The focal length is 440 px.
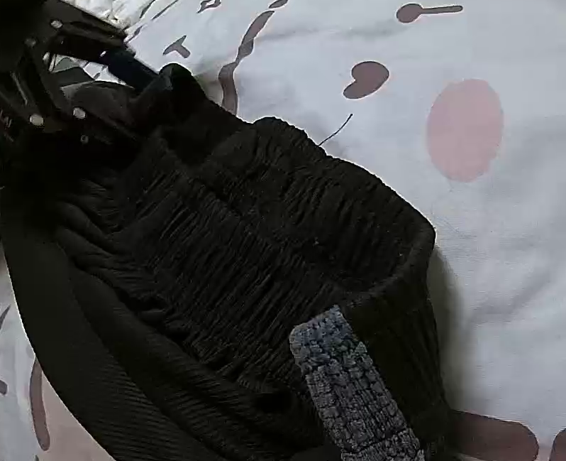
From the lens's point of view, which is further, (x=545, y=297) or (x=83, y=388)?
(x=83, y=388)

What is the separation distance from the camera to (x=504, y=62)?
14.2cm

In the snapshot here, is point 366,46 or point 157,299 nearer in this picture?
point 157,299

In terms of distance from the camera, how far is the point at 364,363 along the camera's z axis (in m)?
0.085

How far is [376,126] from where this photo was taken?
0.155 meters

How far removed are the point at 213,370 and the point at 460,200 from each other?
0.091m

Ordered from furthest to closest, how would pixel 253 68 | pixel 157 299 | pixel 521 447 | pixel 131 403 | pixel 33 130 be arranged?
pixel 253 68 → pixel 33 130 → pixel 157 299 → pixel 131 403 → pixel 521 447

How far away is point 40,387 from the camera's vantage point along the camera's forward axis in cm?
19.7

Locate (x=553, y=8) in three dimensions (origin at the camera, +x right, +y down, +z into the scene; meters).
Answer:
(0.109, -0.104, 0.146)

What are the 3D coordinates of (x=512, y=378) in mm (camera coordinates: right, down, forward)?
(53, 34, 87)

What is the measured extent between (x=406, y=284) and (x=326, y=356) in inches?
1.03

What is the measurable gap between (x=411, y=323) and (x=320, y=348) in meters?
0.022

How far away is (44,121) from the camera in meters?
0.181

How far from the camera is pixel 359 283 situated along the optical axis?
122 mm

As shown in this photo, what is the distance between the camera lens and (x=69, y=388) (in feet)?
0.479

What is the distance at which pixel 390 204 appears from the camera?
0.413ft

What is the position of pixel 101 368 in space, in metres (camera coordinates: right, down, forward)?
(-0.070, 0.047, 0.147)

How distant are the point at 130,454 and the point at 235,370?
0.047 meters

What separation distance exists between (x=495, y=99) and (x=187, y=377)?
0.138 m

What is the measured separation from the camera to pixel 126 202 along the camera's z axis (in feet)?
0.603

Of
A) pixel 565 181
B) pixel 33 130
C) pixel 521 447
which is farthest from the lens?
pixel 33 130

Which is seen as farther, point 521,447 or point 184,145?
point 184,145

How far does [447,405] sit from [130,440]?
10.0cm
